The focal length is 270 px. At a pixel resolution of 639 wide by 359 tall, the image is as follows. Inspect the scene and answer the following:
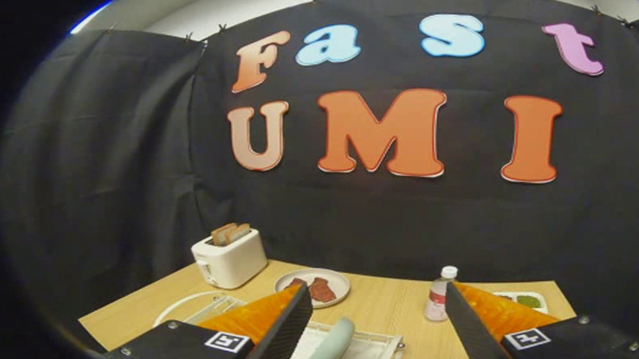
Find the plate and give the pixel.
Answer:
(323, 354)

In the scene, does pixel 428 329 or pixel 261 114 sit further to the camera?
pixel 261 114

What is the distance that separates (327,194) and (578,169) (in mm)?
733

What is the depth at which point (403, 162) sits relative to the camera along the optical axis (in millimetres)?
667

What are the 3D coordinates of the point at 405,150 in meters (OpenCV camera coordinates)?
(0.219, -0.088, 0.658)

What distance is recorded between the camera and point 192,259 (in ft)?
3.404

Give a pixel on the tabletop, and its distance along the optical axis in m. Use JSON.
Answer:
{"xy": [380, 311], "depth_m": 0.554}

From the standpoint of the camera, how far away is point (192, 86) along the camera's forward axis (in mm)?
1004

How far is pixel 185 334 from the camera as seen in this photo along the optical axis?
72 mm

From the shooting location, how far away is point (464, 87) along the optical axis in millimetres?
560

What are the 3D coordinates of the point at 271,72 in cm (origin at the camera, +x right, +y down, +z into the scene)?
(-17.5, -41.0, 82.0)

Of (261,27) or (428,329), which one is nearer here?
(428,329)

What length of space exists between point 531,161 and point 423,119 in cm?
31.1

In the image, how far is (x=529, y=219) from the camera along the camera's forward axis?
1.715 feet

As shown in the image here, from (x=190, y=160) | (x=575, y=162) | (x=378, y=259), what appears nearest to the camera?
(x=575, y=162)

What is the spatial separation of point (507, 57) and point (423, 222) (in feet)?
1.879

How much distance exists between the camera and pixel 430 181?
641 millimetres

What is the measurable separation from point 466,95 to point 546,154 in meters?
0.270

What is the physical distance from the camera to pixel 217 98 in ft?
3.158
